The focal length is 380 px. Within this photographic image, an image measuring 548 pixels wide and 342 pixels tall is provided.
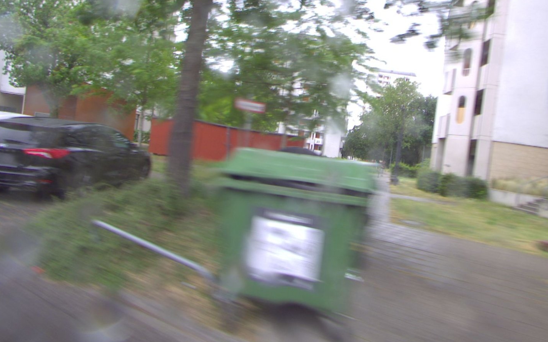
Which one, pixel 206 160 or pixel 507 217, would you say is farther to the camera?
pixel 206 160

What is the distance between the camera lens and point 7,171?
6860 mm

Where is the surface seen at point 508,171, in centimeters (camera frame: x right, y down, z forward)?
(1241, 5, 1905)

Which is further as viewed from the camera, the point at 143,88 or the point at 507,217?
the point at 143,88

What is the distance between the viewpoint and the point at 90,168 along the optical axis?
7.98 m

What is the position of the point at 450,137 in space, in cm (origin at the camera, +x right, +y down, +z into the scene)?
(1024, -188, 2108)

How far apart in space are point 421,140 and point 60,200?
76069 mm

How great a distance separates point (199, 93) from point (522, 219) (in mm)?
11708

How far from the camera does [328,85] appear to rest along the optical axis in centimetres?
1220

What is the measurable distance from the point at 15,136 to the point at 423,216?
364 inches

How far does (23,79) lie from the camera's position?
20.0 metres

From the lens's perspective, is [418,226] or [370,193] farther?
[418,226]

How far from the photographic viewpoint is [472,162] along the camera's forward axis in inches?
865

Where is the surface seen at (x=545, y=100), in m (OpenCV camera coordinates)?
(14.30, -3.56, 18.68)

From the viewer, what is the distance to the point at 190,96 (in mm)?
5944

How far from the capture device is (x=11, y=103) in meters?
40.7

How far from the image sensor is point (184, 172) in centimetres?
602

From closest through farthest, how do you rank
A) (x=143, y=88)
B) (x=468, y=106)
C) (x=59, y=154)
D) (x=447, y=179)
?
(x=59, y=154)
(x=143, y=88)
(x=447, y=179)
(x=468, y=106)

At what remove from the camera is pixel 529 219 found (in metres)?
12.9

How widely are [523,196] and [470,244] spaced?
1163cm

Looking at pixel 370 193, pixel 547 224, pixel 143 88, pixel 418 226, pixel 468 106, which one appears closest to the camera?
pixel 370 193

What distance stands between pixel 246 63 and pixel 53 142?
25.7 ft

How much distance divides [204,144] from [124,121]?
32.3 ft
